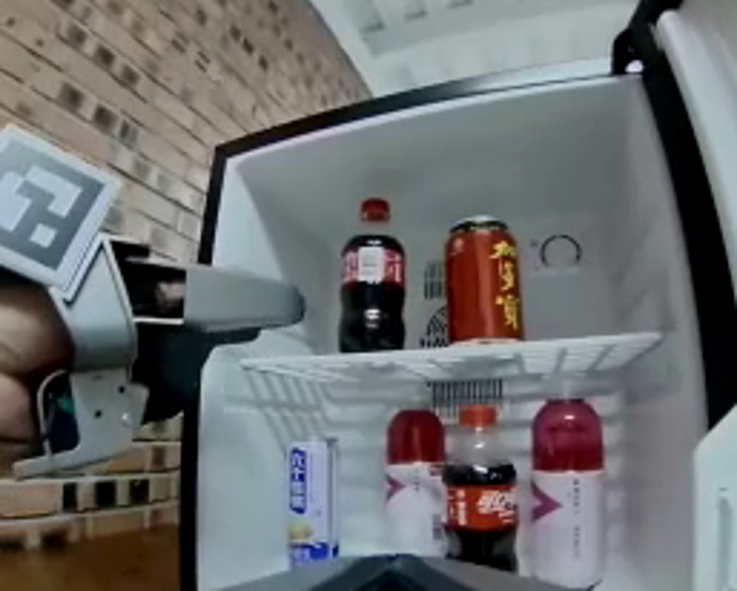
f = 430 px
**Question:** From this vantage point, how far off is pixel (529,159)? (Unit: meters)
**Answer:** 0.386 metres

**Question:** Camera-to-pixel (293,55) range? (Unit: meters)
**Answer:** 1.300 metres

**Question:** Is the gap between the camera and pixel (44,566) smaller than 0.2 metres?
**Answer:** nope

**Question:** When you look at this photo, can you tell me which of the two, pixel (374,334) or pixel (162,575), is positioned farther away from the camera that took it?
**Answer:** pixel (162,575)

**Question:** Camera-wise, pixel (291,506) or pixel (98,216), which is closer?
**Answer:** pixel (98,216)

